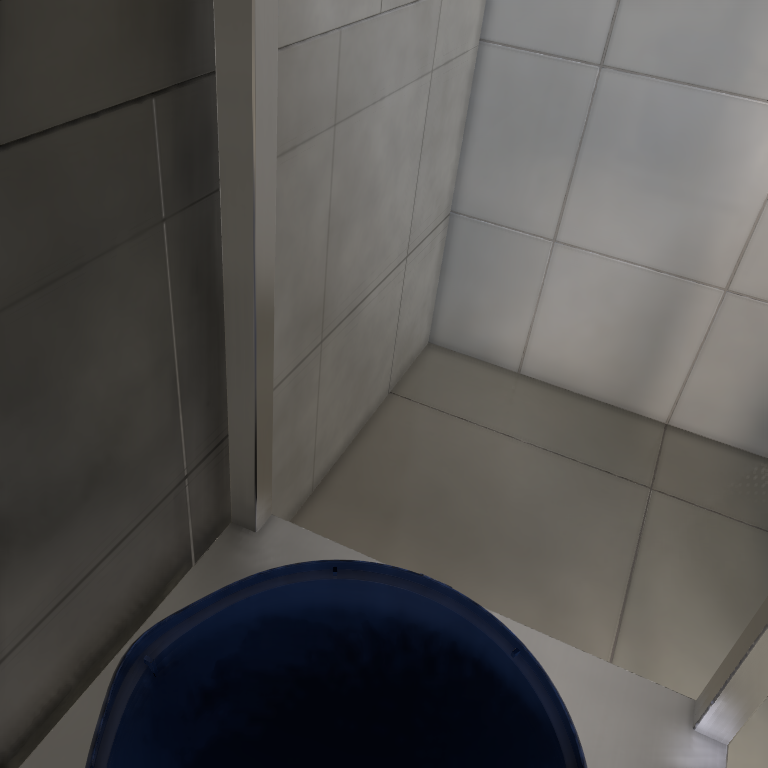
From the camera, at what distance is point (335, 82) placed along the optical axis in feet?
2.63

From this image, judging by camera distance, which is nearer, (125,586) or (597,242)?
(125,586)

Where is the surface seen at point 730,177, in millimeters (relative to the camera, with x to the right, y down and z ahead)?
(546, -325, 1159)

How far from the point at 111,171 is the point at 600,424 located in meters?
1.10

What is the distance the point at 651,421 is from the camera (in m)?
1.44

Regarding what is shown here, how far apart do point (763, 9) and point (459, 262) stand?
0.63 m

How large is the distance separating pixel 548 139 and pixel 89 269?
918 mm

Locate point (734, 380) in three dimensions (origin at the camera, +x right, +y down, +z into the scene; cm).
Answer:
(63.4, -0.6, 133.2)

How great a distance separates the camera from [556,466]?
1.31 metres

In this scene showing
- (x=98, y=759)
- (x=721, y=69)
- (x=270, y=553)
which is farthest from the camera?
(x=721, y=69)

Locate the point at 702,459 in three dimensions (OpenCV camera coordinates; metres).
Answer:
(0.592, 0.140, 1.367)

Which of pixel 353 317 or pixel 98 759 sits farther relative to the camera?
pixel 353 317

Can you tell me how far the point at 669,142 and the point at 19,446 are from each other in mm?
1049

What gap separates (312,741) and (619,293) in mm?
985

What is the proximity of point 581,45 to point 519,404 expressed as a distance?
640mm

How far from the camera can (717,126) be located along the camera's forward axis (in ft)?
3.71

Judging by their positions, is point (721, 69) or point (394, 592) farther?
point (721, 69)

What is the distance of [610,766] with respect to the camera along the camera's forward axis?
69.1 centimetres

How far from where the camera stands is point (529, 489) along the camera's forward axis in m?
1.26

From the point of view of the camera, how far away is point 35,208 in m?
0.48

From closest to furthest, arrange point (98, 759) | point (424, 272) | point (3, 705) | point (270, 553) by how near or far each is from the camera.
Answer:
1. point (98, 759)
2. point (3, 705)
3. point (270, 553)
4. point (424, 272)

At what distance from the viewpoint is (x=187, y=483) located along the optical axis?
31.41 inches

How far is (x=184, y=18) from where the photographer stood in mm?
550
